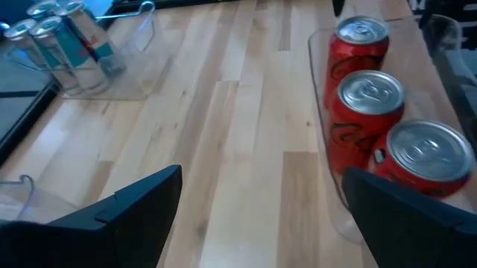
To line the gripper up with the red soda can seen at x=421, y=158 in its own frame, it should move 0.123 m to the right and 0.020 m down.
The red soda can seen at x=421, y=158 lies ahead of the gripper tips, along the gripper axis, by 0.064 m.
